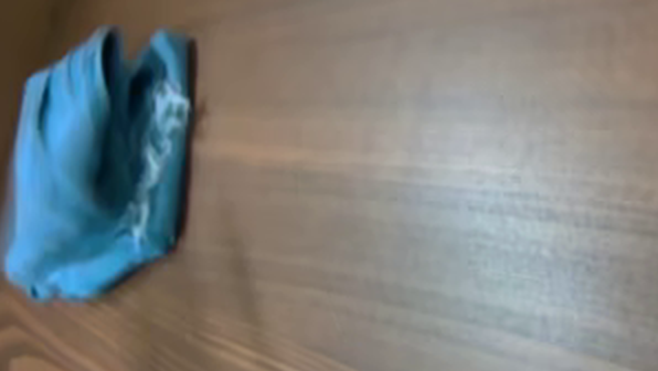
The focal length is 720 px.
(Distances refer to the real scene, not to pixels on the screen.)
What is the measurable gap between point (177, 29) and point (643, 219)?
0.530 metres

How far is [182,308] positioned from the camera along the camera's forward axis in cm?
59.4

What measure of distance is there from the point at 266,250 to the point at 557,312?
0.805 ft

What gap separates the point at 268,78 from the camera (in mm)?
605

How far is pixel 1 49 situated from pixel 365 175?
65.2 centimetres

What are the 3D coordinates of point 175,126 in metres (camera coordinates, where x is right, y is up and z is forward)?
(-0.128, 0.051, 0.649)

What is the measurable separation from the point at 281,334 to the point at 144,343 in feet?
0.533

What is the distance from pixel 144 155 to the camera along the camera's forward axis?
644 millimetres

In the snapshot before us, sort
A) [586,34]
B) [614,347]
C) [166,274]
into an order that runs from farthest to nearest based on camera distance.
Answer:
[166,274], [586,34], [614,347]

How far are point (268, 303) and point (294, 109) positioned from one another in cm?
14.9

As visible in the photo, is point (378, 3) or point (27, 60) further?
point (27, 60)

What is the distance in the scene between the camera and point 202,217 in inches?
24.12

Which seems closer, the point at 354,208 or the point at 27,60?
the point at 354,208

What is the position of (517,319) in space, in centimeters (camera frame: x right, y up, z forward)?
(10.1, -7.1, 37.2)

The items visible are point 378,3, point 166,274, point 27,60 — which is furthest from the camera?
point 27,60

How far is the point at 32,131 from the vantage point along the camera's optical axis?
2.306 feet

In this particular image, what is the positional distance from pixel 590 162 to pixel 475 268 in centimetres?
8.9

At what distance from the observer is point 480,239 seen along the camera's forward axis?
1.329 feet

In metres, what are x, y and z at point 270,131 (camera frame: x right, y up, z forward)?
(-0.043, 0.043, 0.580)

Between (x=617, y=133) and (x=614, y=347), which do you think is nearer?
(x=614, y=347)

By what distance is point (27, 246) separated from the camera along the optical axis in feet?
2.248

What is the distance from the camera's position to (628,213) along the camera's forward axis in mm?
343

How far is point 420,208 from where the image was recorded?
0.444m
